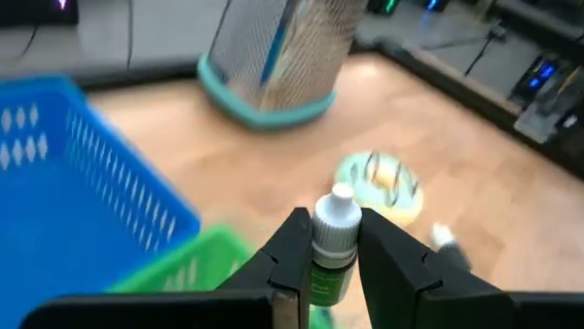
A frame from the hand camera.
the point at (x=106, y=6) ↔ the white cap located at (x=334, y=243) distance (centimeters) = 286.0
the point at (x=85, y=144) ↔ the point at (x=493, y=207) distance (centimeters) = 39.4
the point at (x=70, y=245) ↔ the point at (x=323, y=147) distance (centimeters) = 23.5
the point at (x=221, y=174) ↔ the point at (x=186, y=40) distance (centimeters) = 231.8
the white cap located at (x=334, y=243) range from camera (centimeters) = 9.5
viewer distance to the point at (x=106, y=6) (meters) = 2.359
